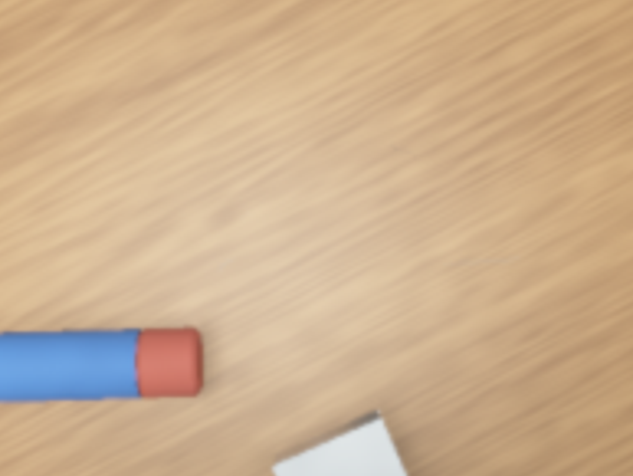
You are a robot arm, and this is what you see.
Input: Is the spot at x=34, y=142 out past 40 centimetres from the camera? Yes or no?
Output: No
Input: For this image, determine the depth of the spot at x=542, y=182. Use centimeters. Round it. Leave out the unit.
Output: 26
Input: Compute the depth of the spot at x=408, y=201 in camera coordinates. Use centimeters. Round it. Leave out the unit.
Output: 26
